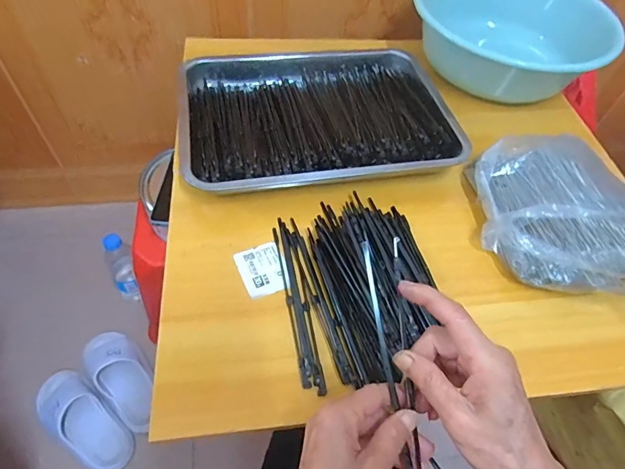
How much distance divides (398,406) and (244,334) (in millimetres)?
166

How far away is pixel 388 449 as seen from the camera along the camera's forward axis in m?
0.261

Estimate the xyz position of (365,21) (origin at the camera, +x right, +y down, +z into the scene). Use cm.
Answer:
(9.7, -39.0, 75.9)

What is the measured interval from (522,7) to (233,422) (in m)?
0.710

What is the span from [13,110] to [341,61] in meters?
0.690

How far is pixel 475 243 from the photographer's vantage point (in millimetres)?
473

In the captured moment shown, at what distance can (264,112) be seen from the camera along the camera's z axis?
55.0cm

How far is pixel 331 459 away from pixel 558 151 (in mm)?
465

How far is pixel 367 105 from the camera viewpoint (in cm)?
56.9

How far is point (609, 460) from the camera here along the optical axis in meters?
0.611

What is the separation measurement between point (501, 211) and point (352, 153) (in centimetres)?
18.3

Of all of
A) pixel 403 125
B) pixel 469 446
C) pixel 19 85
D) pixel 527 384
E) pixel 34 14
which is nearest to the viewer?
pixel 469 446

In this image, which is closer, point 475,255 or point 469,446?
point 469,446

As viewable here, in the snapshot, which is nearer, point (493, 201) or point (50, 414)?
point (493, 201)

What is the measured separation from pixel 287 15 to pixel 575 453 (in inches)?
35.51

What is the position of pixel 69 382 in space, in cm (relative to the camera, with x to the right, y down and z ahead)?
(-47.3, 28.7, 80.4)

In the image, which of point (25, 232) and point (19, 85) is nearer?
point (19, 85)

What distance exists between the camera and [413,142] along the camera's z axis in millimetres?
516

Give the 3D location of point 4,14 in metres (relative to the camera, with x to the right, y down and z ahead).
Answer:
(-0.514, -0.367, 0.691)

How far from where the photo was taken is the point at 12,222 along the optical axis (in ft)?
3.406

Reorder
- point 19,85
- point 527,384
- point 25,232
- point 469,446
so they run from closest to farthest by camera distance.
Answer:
point 469,446
point 527,384
point 19,85
point 25,232

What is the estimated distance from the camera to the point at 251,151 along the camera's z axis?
0.494m

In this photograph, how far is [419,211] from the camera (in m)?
0.500
